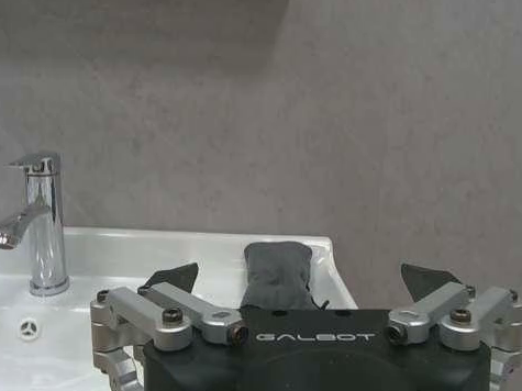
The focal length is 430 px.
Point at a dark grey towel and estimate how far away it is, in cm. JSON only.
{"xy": [278, 264], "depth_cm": 57.1}
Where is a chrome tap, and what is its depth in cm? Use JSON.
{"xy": [39, 219], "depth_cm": 54.4}
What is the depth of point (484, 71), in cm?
66.0
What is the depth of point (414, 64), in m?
0.648
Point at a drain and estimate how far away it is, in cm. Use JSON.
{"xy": [29, 328], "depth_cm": 52.9}
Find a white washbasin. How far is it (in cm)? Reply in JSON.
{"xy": [14, 372], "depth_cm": 52.1}
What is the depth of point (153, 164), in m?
0.635
